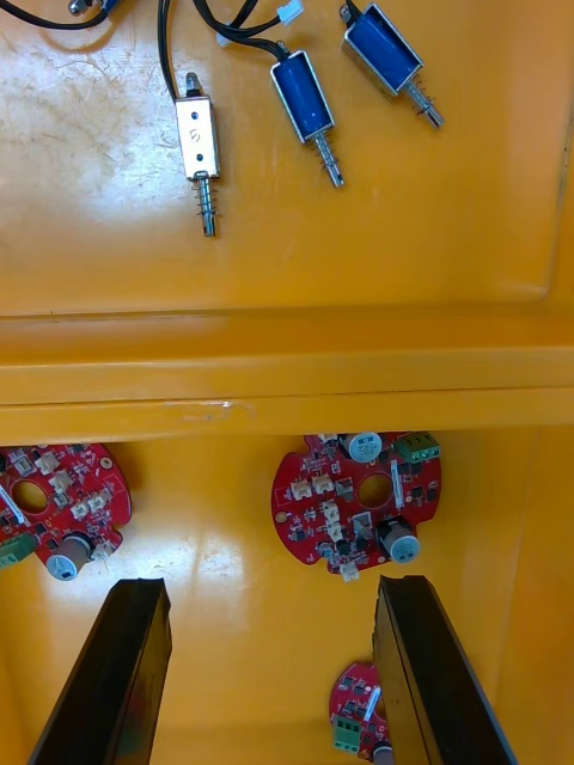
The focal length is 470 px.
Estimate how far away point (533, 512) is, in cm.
25.0
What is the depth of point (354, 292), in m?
0.219
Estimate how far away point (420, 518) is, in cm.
25.1
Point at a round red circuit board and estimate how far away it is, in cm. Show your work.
Position in the image: (355, 502)
Endpoints: (271, 509), (438, 505)
Size in pixels = √((438 − 271)² + (509 − 505)²) = 167 px
True size ≈ 9.0 cm
Depth = focal length × true size / size in pixels = 470 × 9.0 / 167 = 25.3 cm
